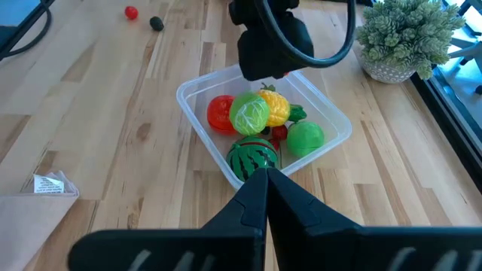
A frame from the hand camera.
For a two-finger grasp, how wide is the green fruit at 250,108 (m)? Around 0.047 m
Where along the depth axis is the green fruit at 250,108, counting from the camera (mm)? Around 285 mm
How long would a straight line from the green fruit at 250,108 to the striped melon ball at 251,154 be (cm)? Around 5.4 cm
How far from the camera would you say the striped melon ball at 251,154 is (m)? Around 0.275 m
